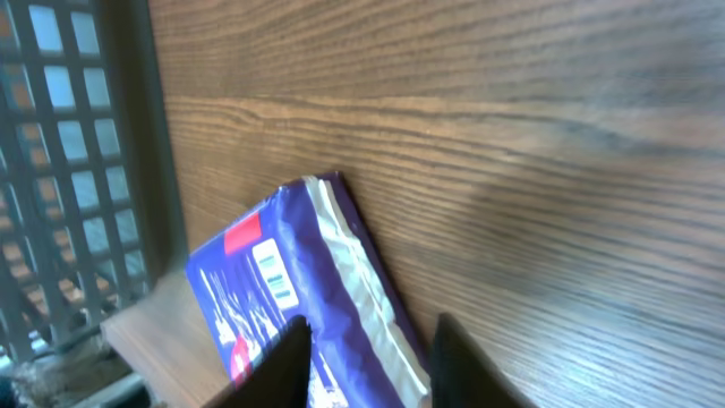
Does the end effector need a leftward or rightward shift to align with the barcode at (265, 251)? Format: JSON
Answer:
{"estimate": "left"}
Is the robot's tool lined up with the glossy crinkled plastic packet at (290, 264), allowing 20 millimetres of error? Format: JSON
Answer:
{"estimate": false}
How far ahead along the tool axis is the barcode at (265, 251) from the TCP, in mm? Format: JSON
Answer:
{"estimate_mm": 77}
